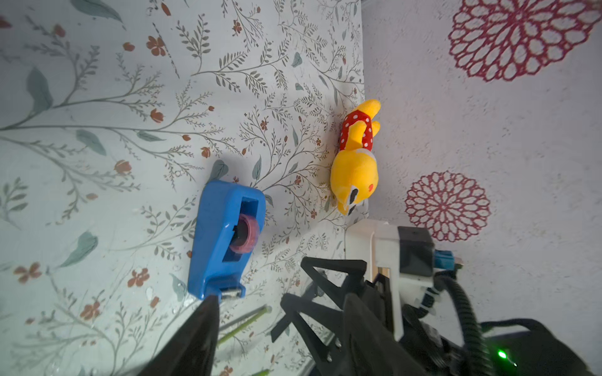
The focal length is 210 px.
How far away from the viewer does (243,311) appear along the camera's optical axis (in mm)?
271

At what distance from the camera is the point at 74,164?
0.515ft

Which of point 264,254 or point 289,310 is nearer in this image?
point 289,310

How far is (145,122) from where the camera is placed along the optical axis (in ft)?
0.619

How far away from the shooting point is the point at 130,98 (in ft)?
0.592

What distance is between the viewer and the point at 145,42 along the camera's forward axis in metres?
0.187

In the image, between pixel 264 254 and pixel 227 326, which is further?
pixel 264 254

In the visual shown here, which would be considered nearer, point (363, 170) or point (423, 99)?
point (363, 170)

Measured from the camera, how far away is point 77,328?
160 mm

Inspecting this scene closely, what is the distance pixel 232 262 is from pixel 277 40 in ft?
0.959

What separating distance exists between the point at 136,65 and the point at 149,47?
0.84 inches

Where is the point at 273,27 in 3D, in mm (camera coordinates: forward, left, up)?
(301, 18, 213)

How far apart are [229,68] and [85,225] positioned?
0.202 m

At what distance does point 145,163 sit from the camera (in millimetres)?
189

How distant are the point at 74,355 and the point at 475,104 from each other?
0.690 meters

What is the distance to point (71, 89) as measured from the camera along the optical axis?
155 mm

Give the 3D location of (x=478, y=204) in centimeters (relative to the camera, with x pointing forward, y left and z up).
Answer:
(47.3, -43.5, -3.8)

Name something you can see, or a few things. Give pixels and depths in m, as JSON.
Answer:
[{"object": "dispenser", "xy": [224, 237], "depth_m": 0.201}]
